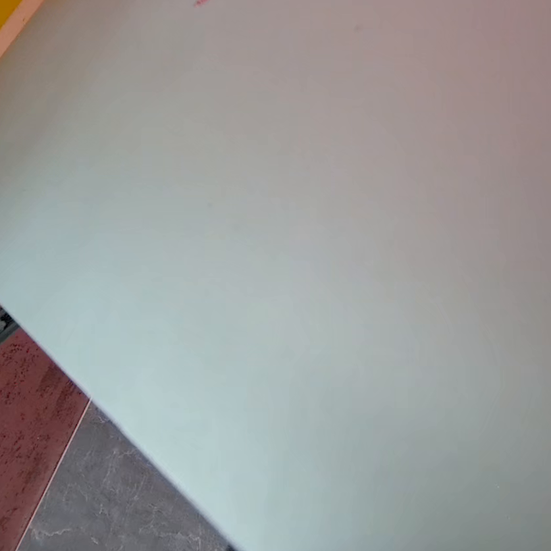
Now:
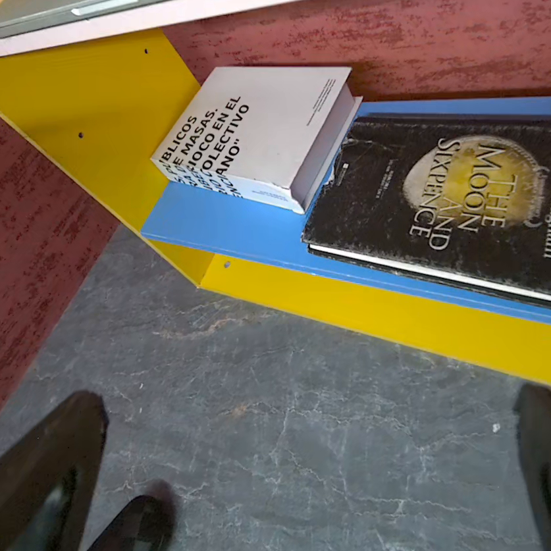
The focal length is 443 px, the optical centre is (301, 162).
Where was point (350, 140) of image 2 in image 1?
hidden
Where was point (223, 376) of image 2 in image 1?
hidden
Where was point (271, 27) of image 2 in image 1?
hidden
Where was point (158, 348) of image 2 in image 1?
hidden
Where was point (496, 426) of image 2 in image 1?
out of view
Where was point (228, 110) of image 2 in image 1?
hidden
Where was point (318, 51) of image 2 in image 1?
hidden
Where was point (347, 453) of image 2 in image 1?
out of view
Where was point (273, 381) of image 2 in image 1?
hidden
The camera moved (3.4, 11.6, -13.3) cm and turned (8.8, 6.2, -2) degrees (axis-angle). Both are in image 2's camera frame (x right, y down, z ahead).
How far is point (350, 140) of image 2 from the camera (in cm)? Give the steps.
Match in image 1: hidden, so can't triangulate
Estimated depth: about 45.8 cm
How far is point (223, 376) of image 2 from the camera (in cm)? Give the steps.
Match in image 1: hidden, so can't triangulate
Estimated depth: about 54.3 cm
